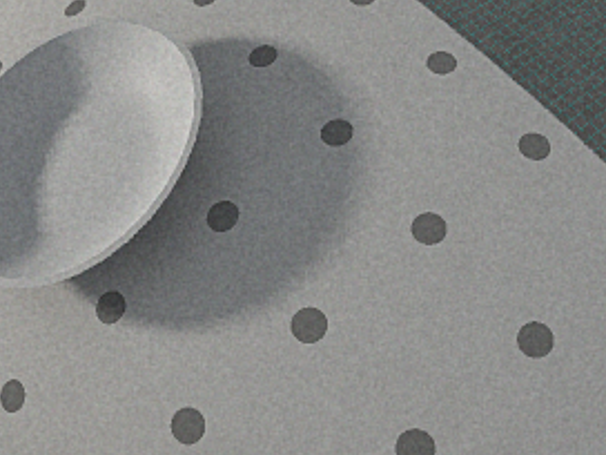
**Question:** Which is closer to where the photo was taken from, the bowl at (70, 150) or point (232, 288)?
**Answer:** Point (232, 288).

**Question:** Between point (105, 353) and the bowl at (70, 150), what's the distance?
**Answer:** 8.8 centimetres.

**Question:** Out of point (295, 453) and point (355, 155), which is closer in?
**Answer:** Point (295, 453).

**Question:** Which is closer to the camera if you compare point (105, 353) and point (531, 85)?
**Answer:** Point (105, 353).

**Question:** Tell me how far into the scene point (208, 168) sits, measured from the camera.
**Answer:** 23.0 centimetres.

**Question:** Point (560, 297) — depth?
**Answer:** 18.6 centimetres.

**Question:** Find the distance between point (531, 85) and point (355, 155).
**Answer:** 83.0 centimetres.

